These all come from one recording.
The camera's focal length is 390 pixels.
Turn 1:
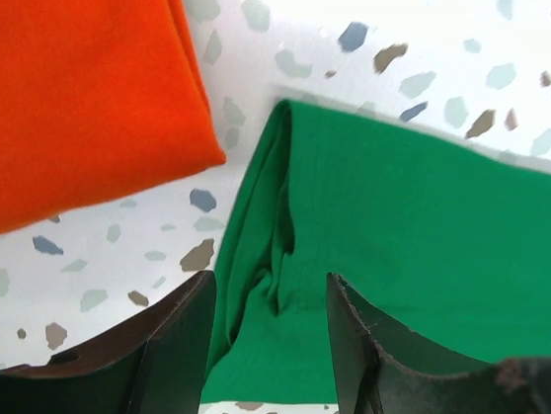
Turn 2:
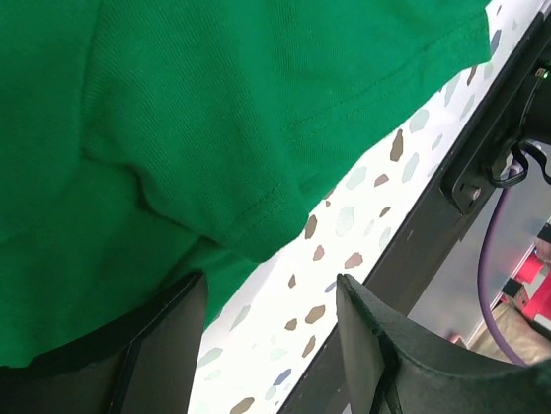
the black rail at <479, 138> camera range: 25.8 centimeters
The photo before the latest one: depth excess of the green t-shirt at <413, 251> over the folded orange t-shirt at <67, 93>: 11.3 centimeters
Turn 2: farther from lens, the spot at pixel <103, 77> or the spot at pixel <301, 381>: the spot at pixel <301, 381>
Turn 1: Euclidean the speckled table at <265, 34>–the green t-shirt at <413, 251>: 16.2 centimeters
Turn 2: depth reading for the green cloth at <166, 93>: 9.4 centimeters
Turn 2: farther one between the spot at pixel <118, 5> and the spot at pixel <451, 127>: the spot at pixel <451, 127>
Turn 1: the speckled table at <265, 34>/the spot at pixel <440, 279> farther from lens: the spot at pixel <440, 279>
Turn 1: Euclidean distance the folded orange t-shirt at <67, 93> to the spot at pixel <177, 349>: 9.9 centimeters
